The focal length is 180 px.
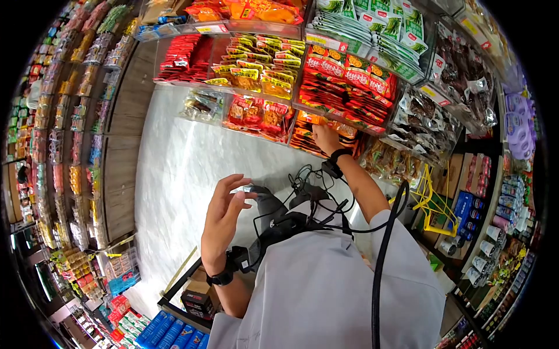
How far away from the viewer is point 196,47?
0.519 meters

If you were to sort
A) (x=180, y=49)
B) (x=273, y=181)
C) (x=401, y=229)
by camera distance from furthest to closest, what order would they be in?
(x=273, y=181), (x=180, y=49), (x=401, y=229)

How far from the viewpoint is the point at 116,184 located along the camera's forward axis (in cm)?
133.8

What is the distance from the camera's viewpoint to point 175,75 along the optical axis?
54.9 centimetres

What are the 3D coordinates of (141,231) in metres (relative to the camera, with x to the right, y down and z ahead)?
(-1.774, 0.675, 1.847)

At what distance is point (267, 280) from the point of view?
29.7 cm

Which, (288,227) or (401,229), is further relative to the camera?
(288,227)

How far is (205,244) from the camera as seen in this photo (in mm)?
267

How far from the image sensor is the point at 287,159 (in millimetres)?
1373

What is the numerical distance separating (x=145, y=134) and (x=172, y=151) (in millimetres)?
500

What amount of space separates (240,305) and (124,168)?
6.192ft

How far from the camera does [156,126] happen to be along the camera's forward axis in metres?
1.537

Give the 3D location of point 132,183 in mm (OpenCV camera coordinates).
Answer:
(-1708, 28, 1653)

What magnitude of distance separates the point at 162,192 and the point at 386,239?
1.989 metres

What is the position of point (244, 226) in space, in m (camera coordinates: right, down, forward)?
(-0.322, 0.489, 1.858)

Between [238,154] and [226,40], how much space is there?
1003 mm

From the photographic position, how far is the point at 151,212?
1692 millimetres

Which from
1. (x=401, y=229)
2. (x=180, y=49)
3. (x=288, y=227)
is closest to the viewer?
(x=401, y=229)

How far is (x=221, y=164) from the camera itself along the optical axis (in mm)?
1508

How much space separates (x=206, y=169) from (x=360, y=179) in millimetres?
1372

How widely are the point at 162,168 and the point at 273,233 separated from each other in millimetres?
1589

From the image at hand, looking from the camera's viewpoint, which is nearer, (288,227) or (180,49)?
(288,227)
